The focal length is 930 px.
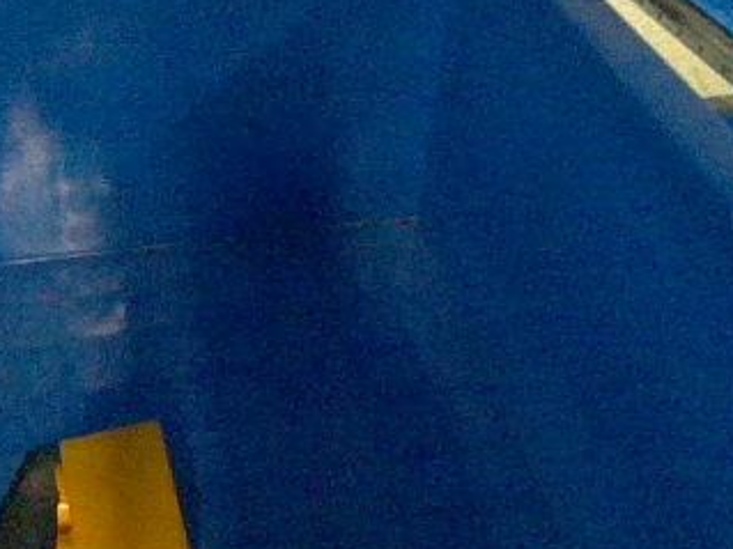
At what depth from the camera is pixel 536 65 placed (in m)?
0.338

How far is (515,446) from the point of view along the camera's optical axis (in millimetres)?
386

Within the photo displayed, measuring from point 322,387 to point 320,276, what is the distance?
71mm

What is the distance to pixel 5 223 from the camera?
1.475 ft

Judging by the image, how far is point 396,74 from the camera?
442mm

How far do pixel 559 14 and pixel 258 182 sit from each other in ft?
0.627

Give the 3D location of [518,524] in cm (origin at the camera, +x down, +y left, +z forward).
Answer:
(9.8, -5.9, 35.7)

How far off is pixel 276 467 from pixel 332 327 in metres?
0.085

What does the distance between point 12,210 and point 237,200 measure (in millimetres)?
108

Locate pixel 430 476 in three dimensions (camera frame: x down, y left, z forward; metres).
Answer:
(0.083, -0.026, 0.375)

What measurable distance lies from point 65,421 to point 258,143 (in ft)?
0.525

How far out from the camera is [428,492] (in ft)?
1.209

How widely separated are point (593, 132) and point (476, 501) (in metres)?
0.153

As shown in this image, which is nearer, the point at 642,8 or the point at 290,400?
the point at 290,400

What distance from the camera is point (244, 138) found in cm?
44.9

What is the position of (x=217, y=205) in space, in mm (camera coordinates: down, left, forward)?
(-34, 75, 468)

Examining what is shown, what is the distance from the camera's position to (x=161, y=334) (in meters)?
0.430

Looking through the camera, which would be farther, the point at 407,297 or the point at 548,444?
the point at 407,297

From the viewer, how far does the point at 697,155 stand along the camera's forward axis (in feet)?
0.825

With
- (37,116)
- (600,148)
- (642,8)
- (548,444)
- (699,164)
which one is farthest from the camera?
(642,8)

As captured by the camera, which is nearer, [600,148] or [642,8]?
[600,148]

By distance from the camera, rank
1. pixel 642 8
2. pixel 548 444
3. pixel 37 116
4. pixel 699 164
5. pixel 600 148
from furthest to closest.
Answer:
pixel 642 8
pixel 37 116
pixel 548 444
pixel 600 148
pixel 699 164

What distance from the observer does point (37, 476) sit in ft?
0.310
